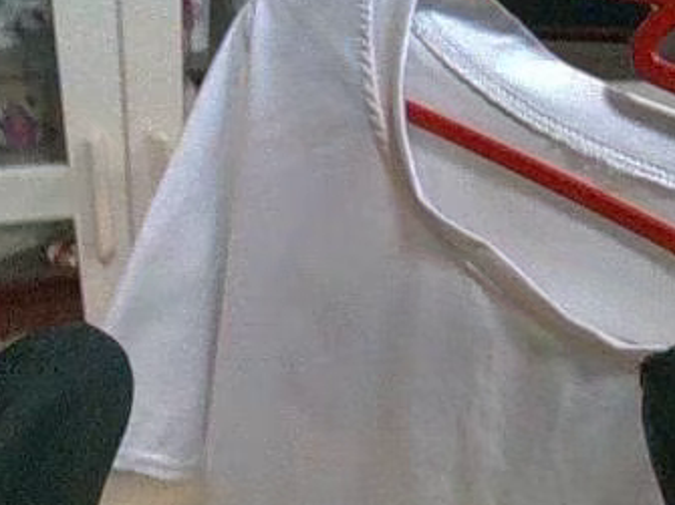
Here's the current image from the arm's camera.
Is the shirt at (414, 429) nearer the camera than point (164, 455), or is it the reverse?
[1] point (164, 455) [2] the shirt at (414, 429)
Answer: 2
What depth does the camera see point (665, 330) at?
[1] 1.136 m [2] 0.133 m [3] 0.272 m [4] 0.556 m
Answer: 3
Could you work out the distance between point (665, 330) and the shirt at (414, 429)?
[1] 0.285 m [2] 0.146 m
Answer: 2
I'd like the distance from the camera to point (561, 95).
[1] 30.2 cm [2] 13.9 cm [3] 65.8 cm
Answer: 1
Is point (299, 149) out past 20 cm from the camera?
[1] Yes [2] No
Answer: 1
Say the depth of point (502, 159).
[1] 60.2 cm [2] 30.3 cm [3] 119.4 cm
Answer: 2
